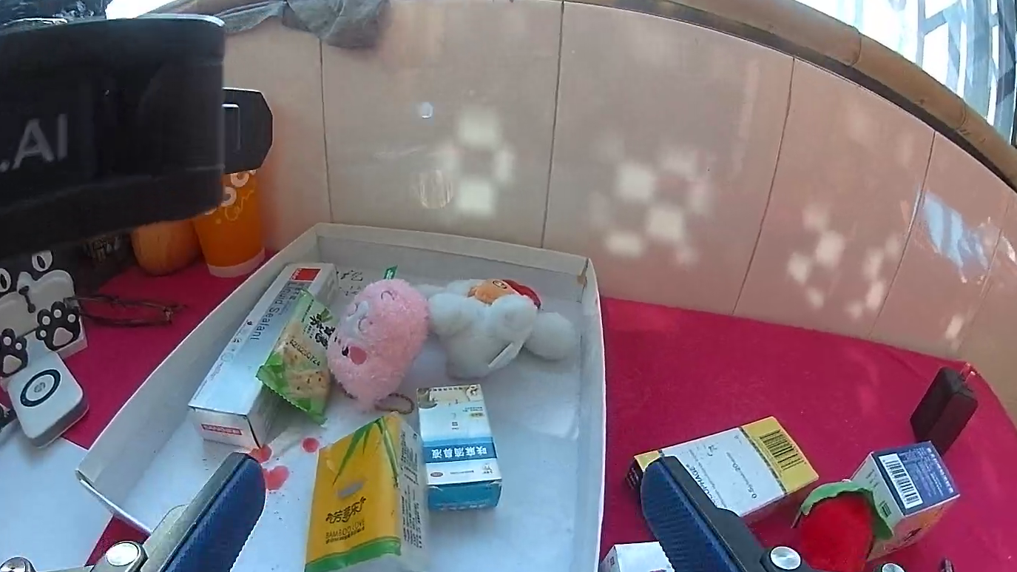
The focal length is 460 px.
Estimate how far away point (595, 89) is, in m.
0.304
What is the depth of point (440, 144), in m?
0.356
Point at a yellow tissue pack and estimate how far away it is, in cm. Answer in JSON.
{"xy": [359, 509], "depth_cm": 17.4}
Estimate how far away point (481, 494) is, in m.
0.210
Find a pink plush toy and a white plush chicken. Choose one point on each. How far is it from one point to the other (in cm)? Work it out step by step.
Pink plush toy: at (381, 339), depth ≈ 25.0 cm
White plush chicken: at (495, 320), depth ≈ 26.2 cm
Difference across the image ≈ 6.5 cm
Depth difference = 26.2 − 25.0 = 1.2 cm
Straight-line distance = √(difference across the image² + depth difference²) = √(6.5² + 1.2²) = 6.6 cm
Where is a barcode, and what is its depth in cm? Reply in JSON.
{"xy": [782, 451], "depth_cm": 21.7}
